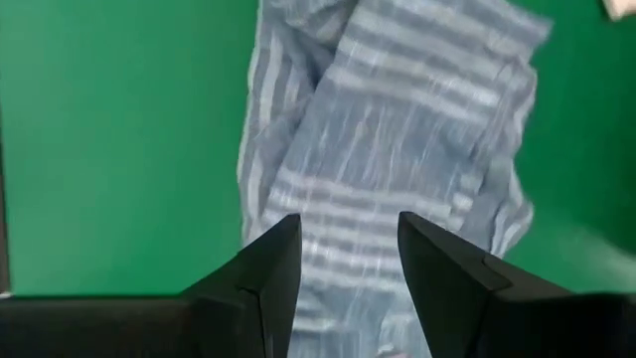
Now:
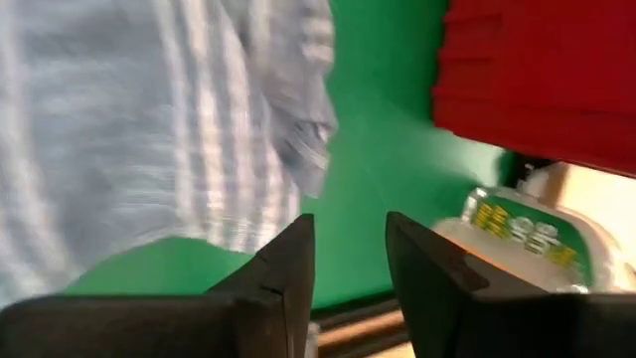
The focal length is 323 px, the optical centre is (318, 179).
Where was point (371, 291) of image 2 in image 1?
out of view
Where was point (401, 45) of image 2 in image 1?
[621, 188]
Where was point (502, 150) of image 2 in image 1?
out of view
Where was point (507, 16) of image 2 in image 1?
out of view
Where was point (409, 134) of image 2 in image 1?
[615, 268]
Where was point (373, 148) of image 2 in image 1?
[571, 277]
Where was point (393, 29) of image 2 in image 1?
[614, 174]
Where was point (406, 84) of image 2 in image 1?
[620, 222]
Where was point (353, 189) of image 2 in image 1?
hidden
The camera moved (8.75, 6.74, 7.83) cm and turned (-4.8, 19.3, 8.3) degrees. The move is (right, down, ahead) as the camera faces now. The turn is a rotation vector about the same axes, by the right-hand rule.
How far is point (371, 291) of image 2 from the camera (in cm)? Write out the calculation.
In image 1: out of view, so can't triangulate
Estimated depth ≈ 36.1 cm
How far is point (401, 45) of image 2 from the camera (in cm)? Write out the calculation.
In image 1: (621, 188)
Lens distortion: small
With the camera's turn undone = (621, 188) rotated by (4.8, -19.3, -8.3) degrees = (459, 133)
Parallax in y = 133 - 45 = 88 px
Pixels from centre = 133 - 179 = -46 px
Depth = (focal length * move down - pixels from centre * move ahead) / parallax = (323 * 6.74 - (-46) * 7.83) / 88 = (2177.02 - (-360.18)) / 88 = 2537.2 / 88 = 28.8 cm
